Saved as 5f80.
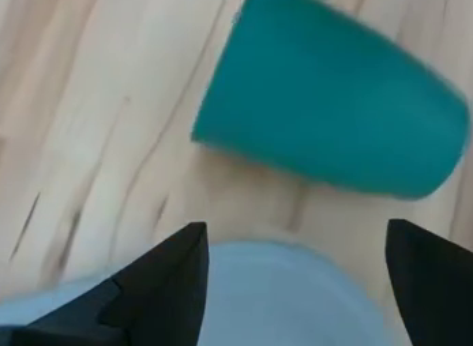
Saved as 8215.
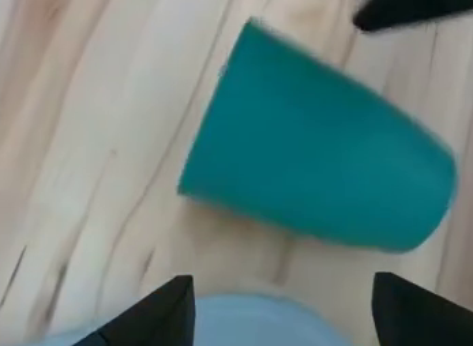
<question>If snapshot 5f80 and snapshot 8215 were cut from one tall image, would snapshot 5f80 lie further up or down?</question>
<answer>down</answer>
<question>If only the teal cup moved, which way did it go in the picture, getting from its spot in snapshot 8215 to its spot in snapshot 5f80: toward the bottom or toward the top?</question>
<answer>toward the top</answer>
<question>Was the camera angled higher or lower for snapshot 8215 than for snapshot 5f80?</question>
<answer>higher</answer>
